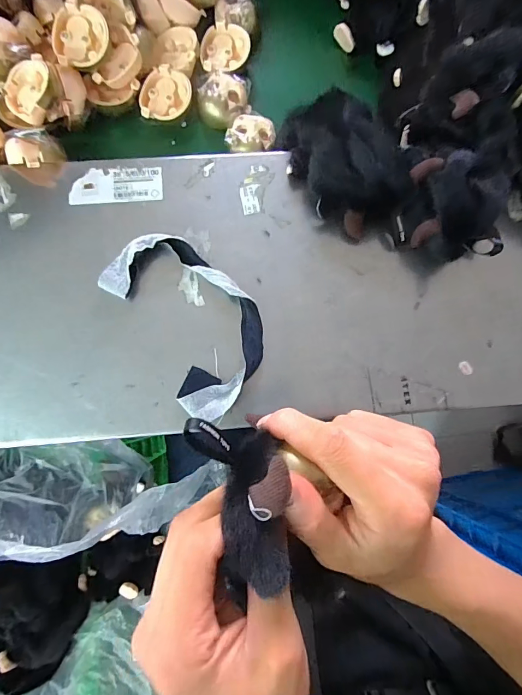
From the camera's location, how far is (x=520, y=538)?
23.82 inches

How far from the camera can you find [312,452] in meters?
0.19

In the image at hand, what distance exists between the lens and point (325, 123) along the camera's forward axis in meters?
0.32

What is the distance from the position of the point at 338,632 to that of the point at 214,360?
0.28 m

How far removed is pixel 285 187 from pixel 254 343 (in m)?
0.14

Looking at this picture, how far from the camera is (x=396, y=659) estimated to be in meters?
0.35

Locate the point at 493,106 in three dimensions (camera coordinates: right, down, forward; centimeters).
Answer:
(19.0, -19.7, 32.0)

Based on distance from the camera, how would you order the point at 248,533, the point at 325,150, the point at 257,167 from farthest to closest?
the point at 257,167 > the point at 325,150 > the point at 248,533

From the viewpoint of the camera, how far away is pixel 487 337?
33.2cm

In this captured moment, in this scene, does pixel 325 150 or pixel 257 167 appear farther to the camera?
pixel 257 167

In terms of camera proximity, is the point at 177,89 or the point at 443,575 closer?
the point at 443,575

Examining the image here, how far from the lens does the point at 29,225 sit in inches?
13.09

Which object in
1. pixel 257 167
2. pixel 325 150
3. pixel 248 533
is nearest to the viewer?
pixel 248 533

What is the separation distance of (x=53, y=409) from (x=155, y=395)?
0.266ft

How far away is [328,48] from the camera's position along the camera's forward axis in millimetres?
412

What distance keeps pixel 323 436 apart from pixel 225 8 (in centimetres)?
42.0

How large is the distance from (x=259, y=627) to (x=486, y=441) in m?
1.02

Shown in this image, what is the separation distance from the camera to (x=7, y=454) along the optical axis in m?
0.38

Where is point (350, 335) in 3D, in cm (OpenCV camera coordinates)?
(7.4, -1.0, 32.5)

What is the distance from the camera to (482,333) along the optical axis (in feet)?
1.09

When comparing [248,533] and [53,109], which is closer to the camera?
[248,533]

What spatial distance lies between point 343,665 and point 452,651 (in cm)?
9.4

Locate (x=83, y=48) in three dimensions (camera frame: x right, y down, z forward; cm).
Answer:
(-15.2, -25.6, 33.4)
